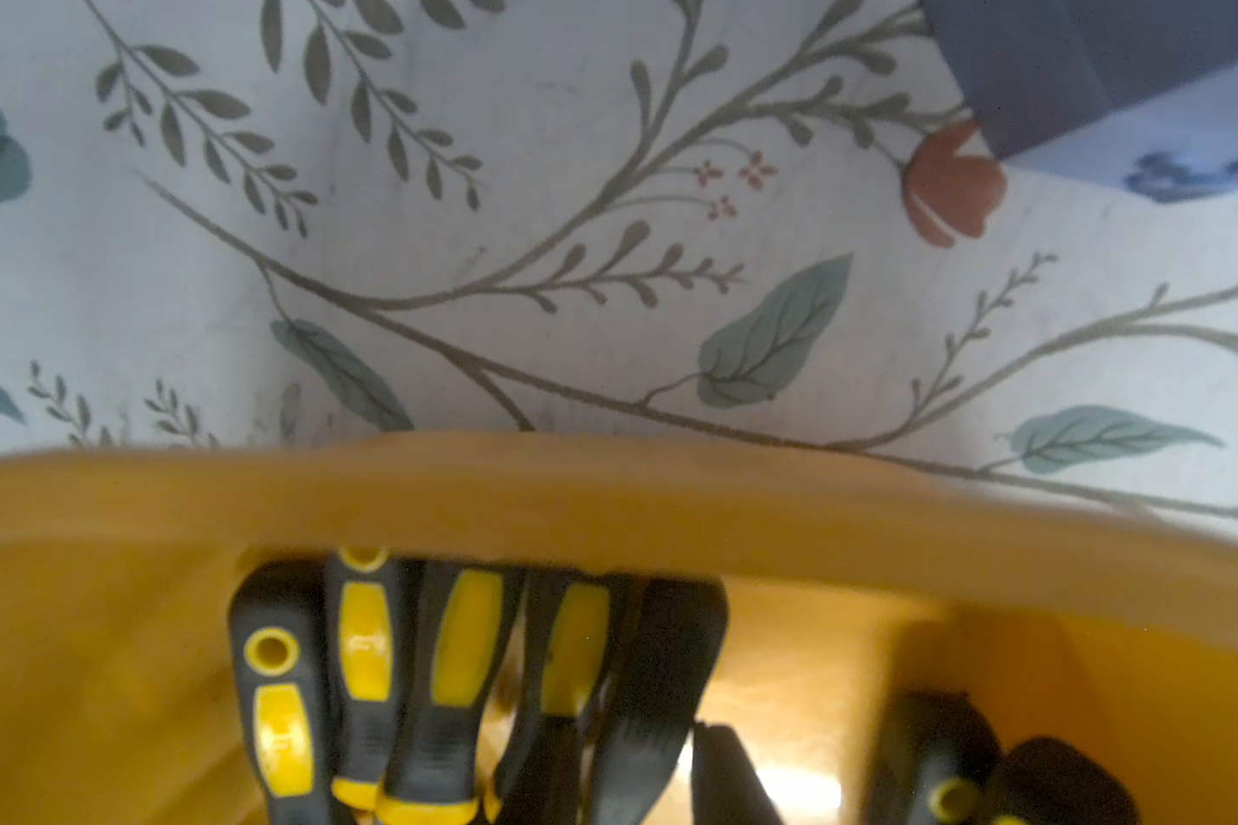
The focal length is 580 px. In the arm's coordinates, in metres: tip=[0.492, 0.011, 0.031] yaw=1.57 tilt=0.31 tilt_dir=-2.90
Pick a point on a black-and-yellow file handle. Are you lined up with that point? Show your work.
Black-and-yellow file handle: pixel (276, 617)
Going straight down, the gripper lands at: (627, 756)
Offset right in the image ≈ -0.058 m
Offset up in the image ≈ 0.022 m
Image right, in the arm's axes = (cos(yaw), sin(yaw)) = (cos(1.57), sin(1.57)) = (0.001, 1.000)
Image up, in the arm's axes = (-sin(yaw), cos(yaw)) = (-1.000, 0.001)
Move = offset right × image right + offset up × image up = -0.058 × (0.001, 1.000) + 0.022 × (-1.000, 0.001) = (-0.022, -0.058) m
New position = tip + move = (0.492, 0.011) + (-0.022, -0.058) = (0.470, -0.047) m
Distance to move = √((-0.022)² + (-0.058)²) = 0.062 m
Lined up (within 0.02 m)? 0.062 ≥ 0.02, so no
